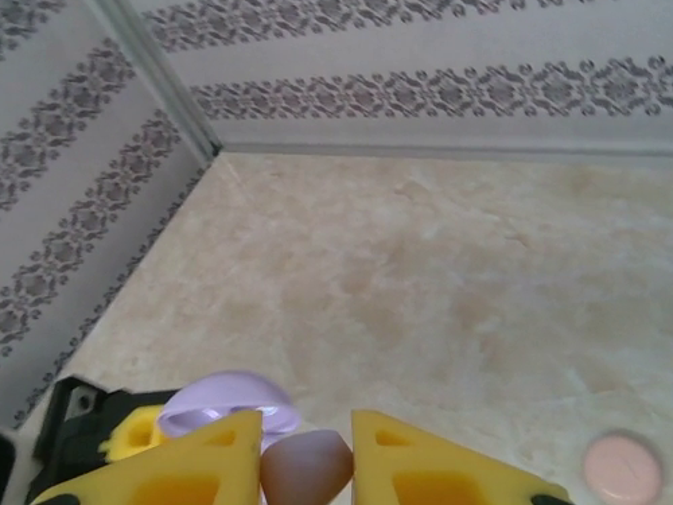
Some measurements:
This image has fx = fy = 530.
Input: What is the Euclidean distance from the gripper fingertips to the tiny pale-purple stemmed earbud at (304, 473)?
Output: 0.6 centimetres
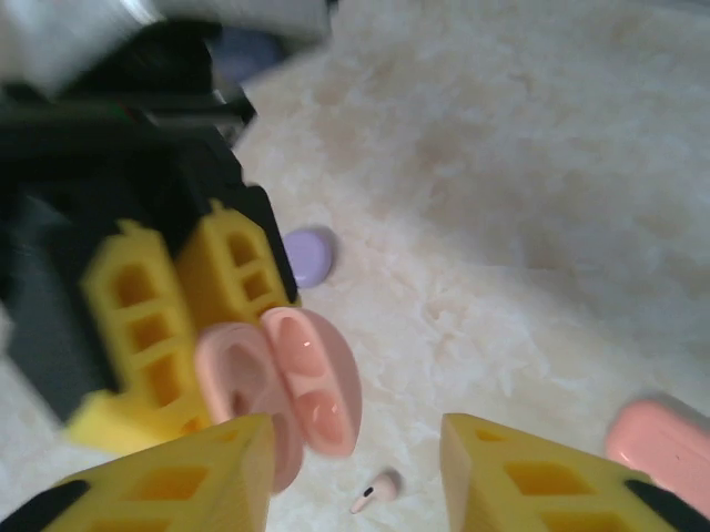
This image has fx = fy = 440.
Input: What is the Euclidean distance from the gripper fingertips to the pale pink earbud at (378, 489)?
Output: 20.9 centimetres
